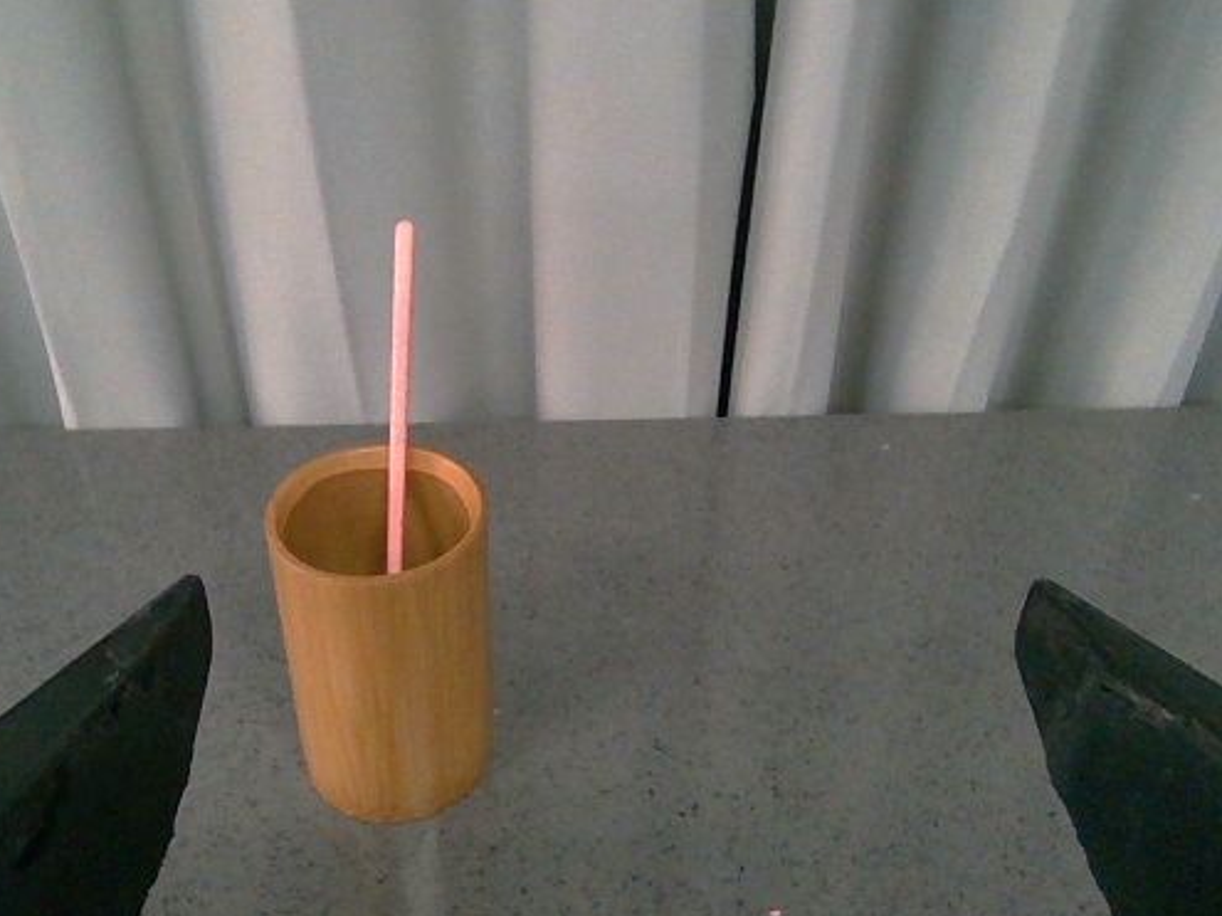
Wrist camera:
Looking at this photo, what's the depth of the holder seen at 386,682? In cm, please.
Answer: 35.2 cm
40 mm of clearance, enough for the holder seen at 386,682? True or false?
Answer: False
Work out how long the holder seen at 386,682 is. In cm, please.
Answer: 14.8 cm
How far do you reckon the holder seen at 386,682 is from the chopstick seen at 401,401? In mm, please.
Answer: 109 mm
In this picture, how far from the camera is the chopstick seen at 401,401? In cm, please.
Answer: 39.4 cm
